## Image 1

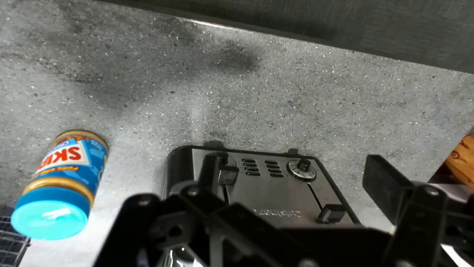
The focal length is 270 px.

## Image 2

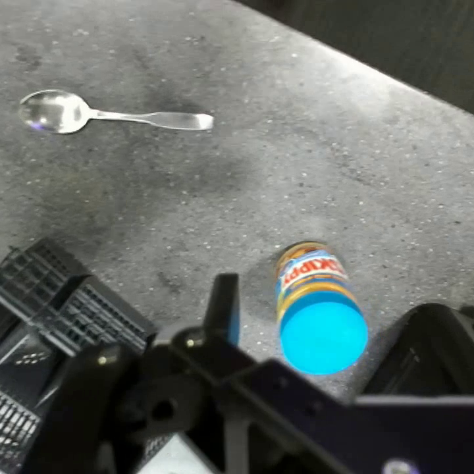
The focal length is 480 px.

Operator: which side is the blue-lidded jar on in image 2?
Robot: right
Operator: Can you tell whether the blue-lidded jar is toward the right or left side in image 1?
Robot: left
